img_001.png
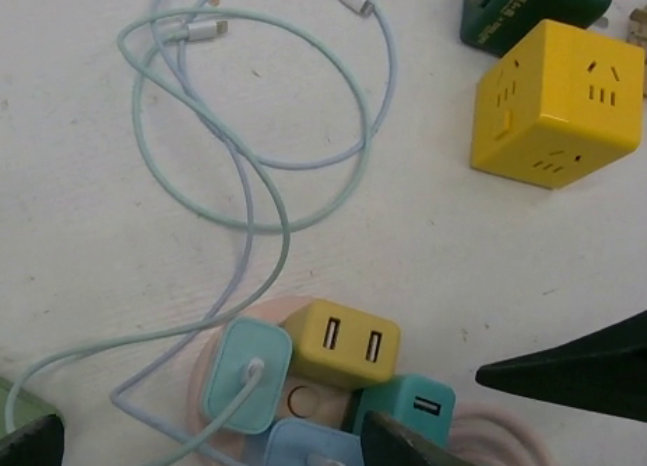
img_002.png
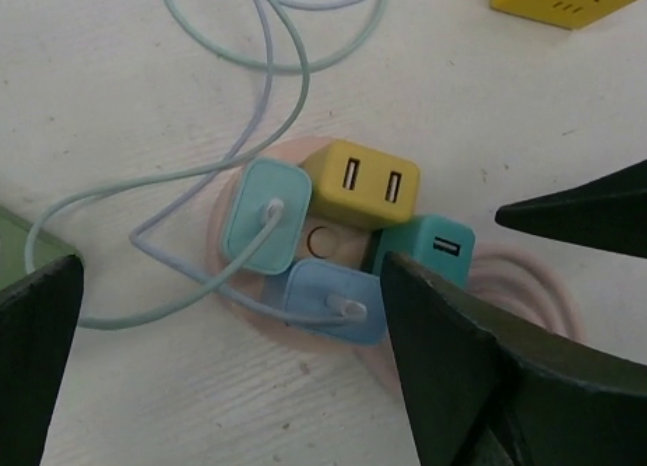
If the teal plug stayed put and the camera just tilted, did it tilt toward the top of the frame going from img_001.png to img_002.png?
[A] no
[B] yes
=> [A]
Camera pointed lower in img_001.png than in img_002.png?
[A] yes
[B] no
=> [B]
